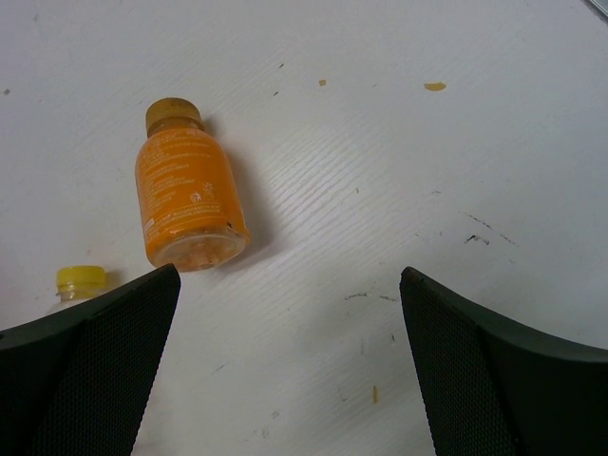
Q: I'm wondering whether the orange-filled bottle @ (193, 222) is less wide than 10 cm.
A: yes
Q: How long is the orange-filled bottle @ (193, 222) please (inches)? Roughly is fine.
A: approx. 5 in
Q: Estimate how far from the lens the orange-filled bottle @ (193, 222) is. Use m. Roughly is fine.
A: approx. 0.21 m
